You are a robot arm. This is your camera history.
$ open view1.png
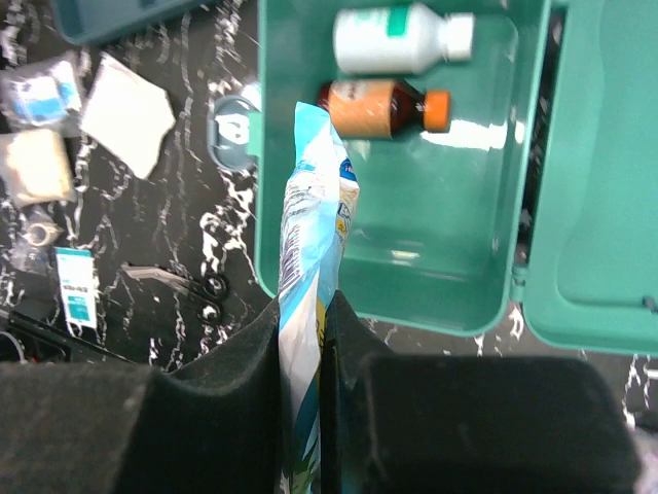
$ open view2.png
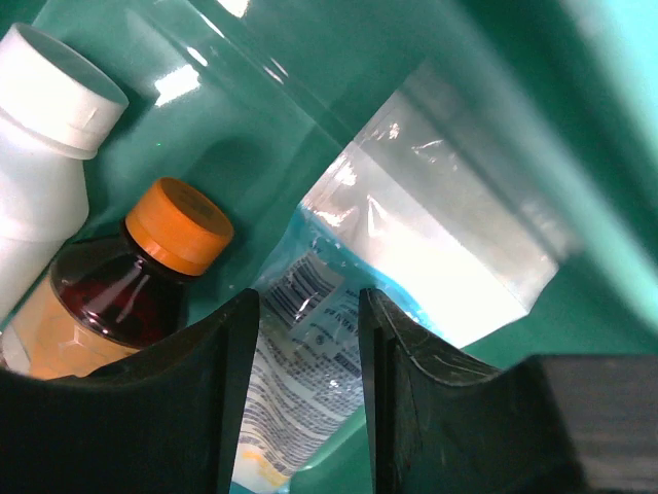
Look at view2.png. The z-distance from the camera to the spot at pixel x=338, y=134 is 14.3 centimeters.
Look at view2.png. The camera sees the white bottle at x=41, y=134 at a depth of 9.7 centimeters.
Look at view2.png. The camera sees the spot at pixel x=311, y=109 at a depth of 13.9 centimeters.
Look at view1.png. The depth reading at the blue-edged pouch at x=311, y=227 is 13.6 centimeters.
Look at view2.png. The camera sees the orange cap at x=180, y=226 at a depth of 11.4 centimeters.
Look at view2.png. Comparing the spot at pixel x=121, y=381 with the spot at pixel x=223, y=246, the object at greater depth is the spot at pixel x=223, y=246.
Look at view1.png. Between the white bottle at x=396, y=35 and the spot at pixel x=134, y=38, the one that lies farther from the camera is the spot at pixel x=134, y=38.
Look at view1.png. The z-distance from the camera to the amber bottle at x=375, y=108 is 30.1 centimeters.
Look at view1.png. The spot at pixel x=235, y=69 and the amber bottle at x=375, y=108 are 16.4 centimeters apart.
